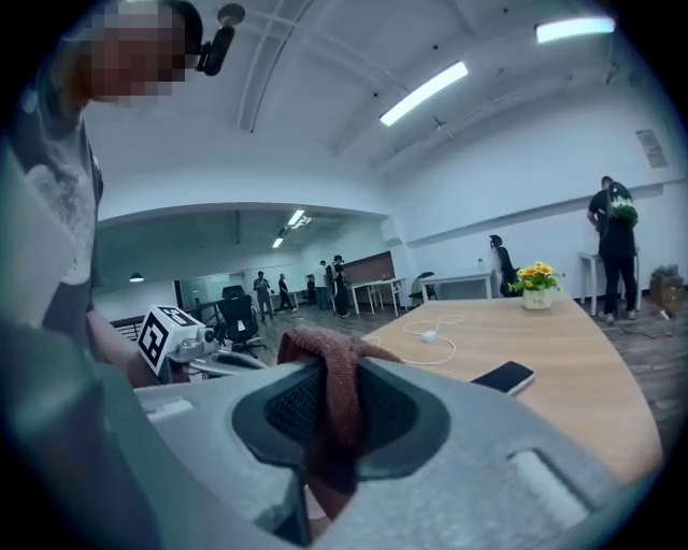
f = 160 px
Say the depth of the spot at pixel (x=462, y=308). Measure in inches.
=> 27.4 inches.
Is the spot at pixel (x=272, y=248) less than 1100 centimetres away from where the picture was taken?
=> Yes.
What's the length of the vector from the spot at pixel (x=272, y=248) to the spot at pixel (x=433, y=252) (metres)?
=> 5.067 metres.
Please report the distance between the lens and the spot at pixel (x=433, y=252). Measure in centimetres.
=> 295.2 centimetres.
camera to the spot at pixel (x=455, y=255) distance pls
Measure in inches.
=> 103.9 inches.
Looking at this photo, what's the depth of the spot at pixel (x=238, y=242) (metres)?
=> 4.940 metres.
